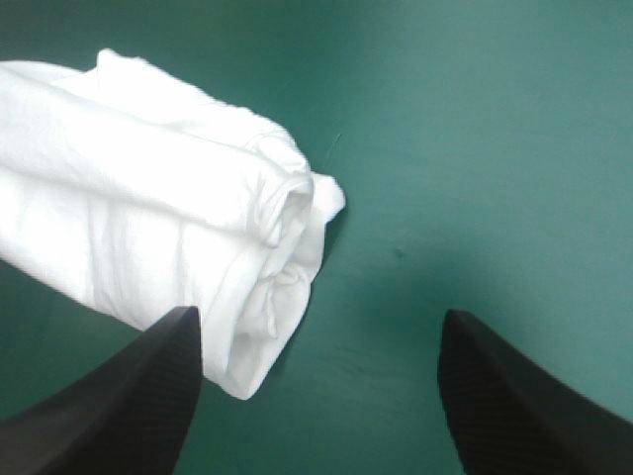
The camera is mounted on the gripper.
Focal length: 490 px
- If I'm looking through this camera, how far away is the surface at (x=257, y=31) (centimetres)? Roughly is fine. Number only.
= 27
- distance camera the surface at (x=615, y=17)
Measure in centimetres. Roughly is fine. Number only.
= 23
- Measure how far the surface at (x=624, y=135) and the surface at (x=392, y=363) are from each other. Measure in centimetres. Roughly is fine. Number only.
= 15
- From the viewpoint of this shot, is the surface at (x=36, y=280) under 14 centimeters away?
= No
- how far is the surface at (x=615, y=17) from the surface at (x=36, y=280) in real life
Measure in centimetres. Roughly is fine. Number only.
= 34
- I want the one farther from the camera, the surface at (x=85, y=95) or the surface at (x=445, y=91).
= surface at (x=85, y=95)
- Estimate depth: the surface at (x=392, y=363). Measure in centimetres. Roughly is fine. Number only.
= 24
